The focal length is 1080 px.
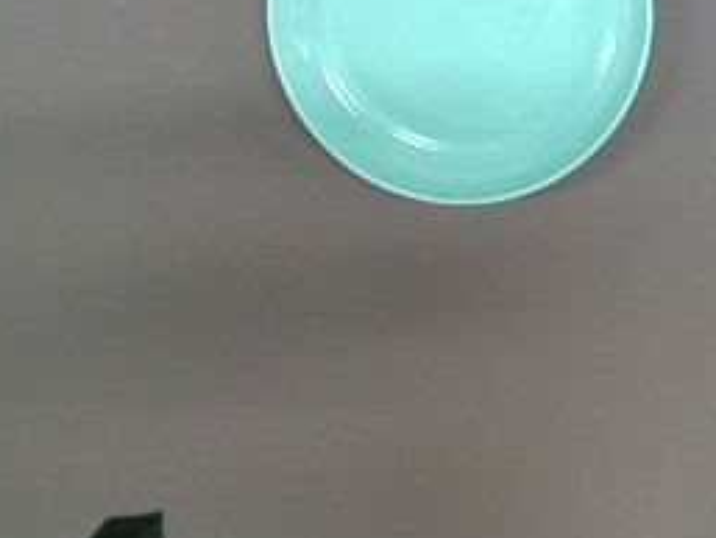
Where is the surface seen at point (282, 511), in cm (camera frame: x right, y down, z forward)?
(-4.1, 14.2, 67.8)

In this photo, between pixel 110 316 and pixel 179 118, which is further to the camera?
pixel 110 316

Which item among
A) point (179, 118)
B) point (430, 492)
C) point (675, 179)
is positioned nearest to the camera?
point (675, 179)

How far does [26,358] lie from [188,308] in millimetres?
103

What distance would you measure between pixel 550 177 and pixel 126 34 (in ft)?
0.798

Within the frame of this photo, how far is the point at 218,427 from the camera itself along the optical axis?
2.196ft

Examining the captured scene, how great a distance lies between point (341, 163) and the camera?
1.982ft

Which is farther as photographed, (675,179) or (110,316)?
(110,316)

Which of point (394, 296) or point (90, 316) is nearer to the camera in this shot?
point (394, 296)

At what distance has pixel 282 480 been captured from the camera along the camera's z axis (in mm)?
672

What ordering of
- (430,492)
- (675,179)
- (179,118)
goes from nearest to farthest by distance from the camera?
(675,179)
(179,118)
(430,492)

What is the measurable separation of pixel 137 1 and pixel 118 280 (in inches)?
6.28

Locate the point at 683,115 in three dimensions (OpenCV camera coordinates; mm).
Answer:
(174, -81, 557)

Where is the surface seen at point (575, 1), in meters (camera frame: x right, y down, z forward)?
(0.113, -0.140, 0.546)

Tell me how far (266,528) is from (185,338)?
0.412ft

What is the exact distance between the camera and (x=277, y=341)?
0.645m

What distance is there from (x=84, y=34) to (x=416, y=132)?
0.619 ft

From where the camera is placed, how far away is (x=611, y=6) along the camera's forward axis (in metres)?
0.540

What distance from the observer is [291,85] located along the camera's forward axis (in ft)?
1.877

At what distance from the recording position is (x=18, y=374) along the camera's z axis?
68.4cm

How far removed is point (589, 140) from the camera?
1.804ft

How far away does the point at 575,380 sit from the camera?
0.616 meters

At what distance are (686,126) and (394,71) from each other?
6.32 inches
